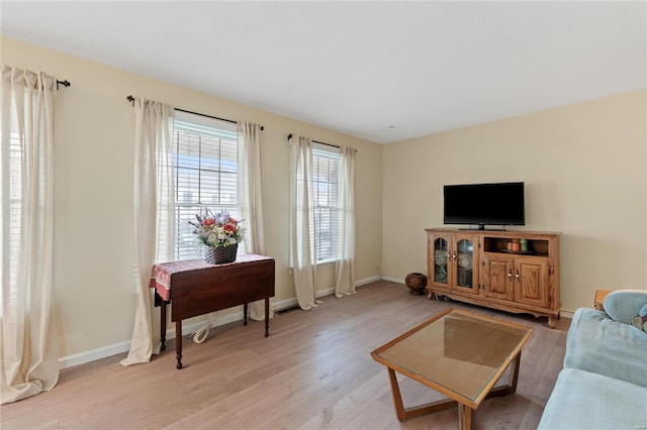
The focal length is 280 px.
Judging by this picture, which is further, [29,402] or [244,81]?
[244,81]

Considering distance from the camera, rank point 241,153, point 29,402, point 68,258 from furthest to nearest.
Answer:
point 241,153 > point 68,258 > point 29,402

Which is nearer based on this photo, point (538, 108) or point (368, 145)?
point (538, 108)

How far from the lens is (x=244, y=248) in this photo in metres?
3.11

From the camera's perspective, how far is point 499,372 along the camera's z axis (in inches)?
57.4

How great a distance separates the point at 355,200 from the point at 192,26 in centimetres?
312

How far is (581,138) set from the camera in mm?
3080

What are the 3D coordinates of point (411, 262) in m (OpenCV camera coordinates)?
(1.45, 0.79, 4.55)

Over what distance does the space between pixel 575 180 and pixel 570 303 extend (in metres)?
1.39

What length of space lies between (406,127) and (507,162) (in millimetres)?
1376

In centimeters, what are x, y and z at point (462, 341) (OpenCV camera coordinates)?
(93, 84, 185)

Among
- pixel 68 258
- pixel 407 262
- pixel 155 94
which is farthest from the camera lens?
pixel 407 262

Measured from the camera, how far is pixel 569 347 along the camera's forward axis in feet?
5.54

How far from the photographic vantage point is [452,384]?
1.39m

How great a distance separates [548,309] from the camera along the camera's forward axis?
294cm

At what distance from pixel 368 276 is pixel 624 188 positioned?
3.27 m

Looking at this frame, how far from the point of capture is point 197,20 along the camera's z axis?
1.78 metres

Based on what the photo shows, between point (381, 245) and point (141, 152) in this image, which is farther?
point (381, 245)

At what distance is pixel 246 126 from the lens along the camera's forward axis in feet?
10.2

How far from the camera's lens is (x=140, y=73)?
2.45m

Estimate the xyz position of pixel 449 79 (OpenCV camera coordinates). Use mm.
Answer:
(1142, -1233, 2521)

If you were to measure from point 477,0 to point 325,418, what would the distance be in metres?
2.59

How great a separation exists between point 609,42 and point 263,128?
304cm
